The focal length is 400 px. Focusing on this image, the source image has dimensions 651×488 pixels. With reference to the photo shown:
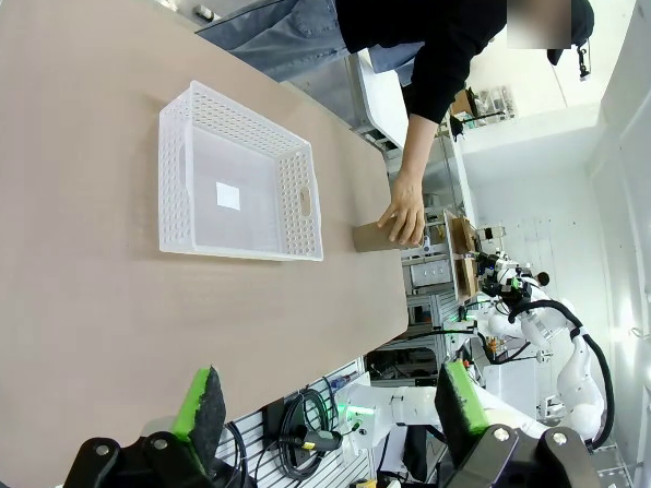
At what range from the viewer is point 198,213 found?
1.699 feet

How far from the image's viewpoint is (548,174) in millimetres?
4162

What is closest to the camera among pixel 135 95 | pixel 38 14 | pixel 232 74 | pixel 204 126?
pixel 38 14

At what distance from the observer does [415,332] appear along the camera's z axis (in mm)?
2517

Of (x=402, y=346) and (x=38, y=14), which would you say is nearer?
(x=38, y=14)

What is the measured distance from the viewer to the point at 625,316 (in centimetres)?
325.4

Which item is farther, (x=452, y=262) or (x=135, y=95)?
(x=452, y=262)

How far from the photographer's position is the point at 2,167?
28.4 cm

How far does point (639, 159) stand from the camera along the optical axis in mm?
2537

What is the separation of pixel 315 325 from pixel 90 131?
0.512 metres

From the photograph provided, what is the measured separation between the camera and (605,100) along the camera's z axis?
2.975 metres

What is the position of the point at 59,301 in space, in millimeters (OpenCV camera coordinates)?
(-260, 55, 324)

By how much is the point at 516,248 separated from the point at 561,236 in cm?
59.6

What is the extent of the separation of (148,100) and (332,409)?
34.36 inches

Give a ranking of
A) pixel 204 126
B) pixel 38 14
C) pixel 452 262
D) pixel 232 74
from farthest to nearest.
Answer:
pixel 452 262, pixel 232 74, pixel 204 126, pixel 38 14

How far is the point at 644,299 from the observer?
2.729 metres

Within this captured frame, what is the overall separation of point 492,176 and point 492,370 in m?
2.849

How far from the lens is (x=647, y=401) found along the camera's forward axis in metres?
2.545

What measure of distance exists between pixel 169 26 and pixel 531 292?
112.0 cm

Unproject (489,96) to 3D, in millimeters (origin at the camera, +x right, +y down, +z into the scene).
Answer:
(1832, -1649, 3953)

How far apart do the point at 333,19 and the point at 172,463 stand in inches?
43.76

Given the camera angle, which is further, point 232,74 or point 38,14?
point 232,74

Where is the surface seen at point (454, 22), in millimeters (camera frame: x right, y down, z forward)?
(299, -512, 781)
